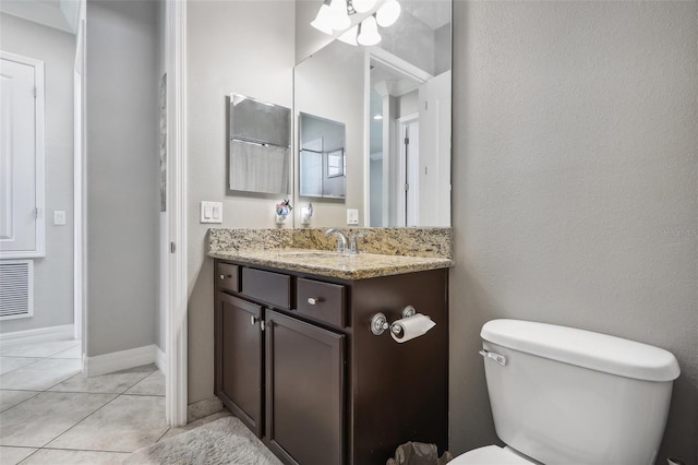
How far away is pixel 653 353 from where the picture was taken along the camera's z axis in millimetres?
842

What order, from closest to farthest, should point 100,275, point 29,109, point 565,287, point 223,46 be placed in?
point 565,287
point 223,46
point 100,275
point 29,109

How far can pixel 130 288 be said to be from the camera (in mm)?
2449

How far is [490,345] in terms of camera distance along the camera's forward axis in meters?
1.06

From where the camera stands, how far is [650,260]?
3.03ft

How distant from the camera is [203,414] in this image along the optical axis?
176 cm

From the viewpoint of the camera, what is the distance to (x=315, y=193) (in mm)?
2090

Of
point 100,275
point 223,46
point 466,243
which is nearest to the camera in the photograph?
point 466,243

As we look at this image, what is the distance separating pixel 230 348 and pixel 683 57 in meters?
1.95

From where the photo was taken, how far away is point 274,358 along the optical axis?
4.49ft

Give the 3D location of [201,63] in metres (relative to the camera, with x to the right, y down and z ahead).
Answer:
(-0.77, -0.88, 1.77)

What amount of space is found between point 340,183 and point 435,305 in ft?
3.09

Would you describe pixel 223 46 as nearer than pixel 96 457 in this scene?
No

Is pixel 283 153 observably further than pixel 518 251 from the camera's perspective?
Yes

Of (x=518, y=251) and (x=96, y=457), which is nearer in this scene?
(x=518, y=251)

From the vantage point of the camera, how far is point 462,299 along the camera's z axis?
1336 millimetres

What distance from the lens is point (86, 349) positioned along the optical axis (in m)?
2.27

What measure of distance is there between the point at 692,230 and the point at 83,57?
3358 mm

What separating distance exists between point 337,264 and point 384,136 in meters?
0.79

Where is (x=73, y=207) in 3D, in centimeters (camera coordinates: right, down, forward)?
(-243, -22, 300)

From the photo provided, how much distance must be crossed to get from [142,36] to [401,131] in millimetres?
2180

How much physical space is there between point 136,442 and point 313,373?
104 centimetres

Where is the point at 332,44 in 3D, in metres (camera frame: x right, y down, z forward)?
(-0.10, -1.07, 1.93)
